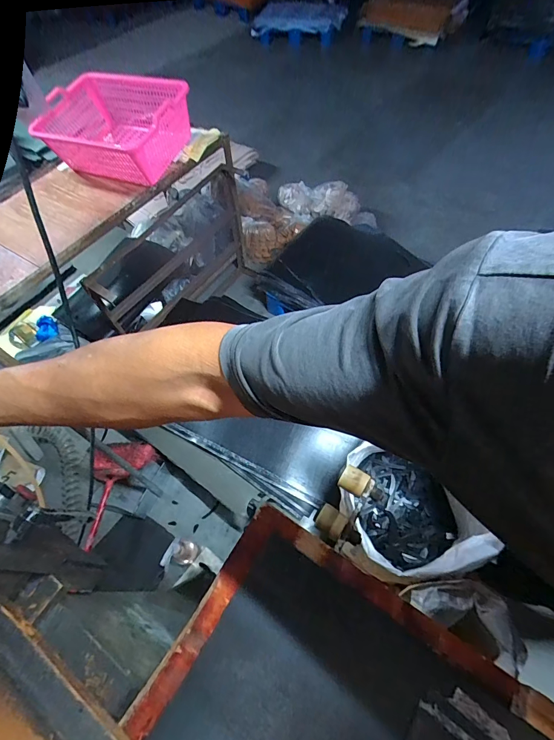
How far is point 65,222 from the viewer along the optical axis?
129.5cm

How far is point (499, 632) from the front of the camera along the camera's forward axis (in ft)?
2.062

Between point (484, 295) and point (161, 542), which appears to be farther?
point (161, 542)

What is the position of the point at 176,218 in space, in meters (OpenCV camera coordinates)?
(-0.540, -0.815, 1.912)

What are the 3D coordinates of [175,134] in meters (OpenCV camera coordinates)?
(-0.409, -0.951, 1.429)

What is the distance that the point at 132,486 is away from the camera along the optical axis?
57.22 inches

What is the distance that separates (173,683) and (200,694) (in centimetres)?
3.5

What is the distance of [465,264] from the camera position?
0.173 metres

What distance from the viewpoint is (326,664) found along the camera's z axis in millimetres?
418

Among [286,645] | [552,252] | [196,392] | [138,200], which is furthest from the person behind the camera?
[138,200]

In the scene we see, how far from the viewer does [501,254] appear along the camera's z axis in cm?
17.0

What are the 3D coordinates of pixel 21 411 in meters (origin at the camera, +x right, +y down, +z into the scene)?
(-0.232, 0.038, 0.321)

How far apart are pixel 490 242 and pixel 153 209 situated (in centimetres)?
244.7

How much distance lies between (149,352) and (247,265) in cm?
207.9

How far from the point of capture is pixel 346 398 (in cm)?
22.2

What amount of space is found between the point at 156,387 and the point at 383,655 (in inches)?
16.42

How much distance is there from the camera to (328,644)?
428 millimetres

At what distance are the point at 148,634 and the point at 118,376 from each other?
0.606 meters

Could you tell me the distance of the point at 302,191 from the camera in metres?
2.333

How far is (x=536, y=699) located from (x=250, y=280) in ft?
6.948

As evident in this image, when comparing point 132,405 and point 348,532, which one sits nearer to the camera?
point 132,405

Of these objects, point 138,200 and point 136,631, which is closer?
point 136,631

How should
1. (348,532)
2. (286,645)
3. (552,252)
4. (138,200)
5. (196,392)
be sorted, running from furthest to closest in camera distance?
(138,200), (348,532), (286,645), (196,392), (552,252)
